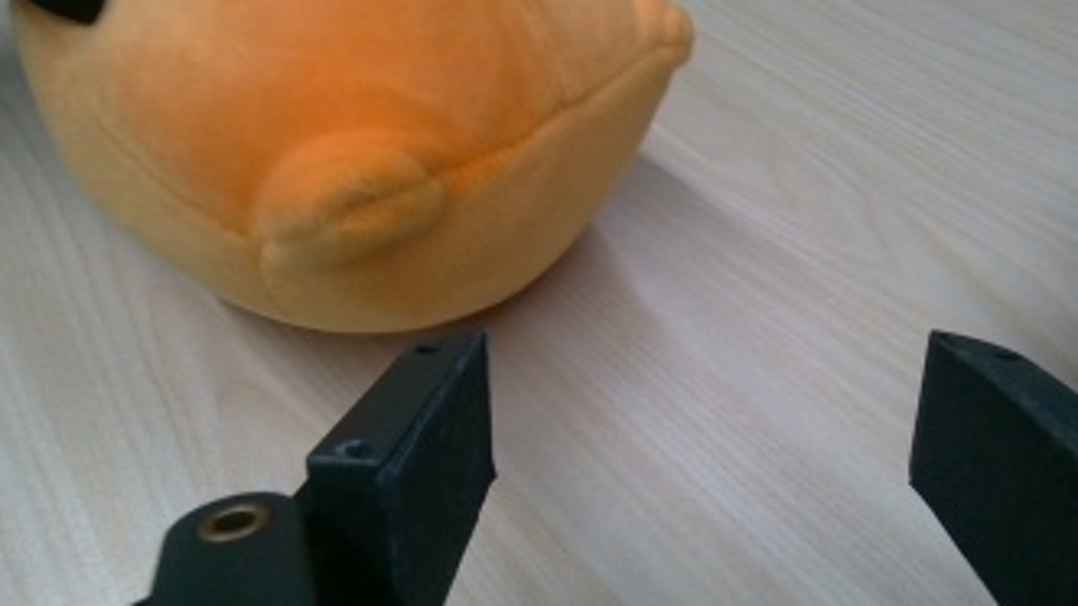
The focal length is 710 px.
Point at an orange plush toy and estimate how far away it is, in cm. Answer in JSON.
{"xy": [350, 105], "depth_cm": 12.6}
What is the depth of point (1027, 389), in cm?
8.1
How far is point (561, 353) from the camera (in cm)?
18.5
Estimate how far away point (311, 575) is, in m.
0.058
